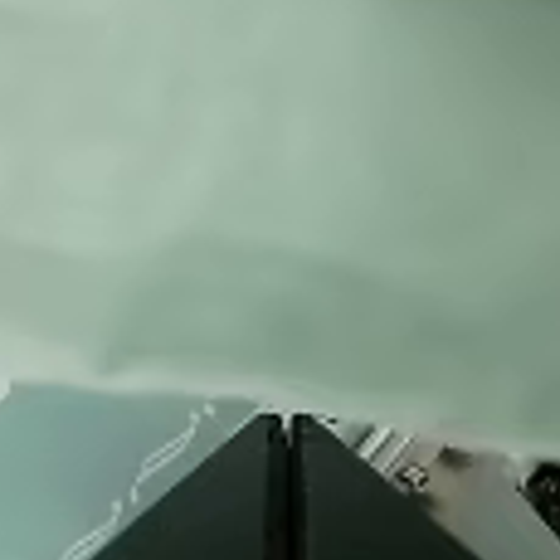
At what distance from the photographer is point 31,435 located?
1.059 feet

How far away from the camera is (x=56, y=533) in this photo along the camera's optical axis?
0.342 metres

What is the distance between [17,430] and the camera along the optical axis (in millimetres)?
319

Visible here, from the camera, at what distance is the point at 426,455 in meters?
0.424

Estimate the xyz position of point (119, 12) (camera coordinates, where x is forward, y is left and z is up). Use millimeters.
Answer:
(290, 40, 66)

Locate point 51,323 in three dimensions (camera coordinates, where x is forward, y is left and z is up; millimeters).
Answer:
(306, 60, -11)

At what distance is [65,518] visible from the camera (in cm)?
34.3

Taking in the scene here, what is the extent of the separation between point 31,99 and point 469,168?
0.118 m

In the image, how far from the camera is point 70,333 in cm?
31.0

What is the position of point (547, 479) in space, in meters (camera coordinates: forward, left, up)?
(0.490, -0.113, -0.084)

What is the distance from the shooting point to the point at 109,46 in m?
0.292

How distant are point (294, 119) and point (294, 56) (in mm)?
17

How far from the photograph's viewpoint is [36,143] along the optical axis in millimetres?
292

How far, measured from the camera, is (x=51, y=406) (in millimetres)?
324
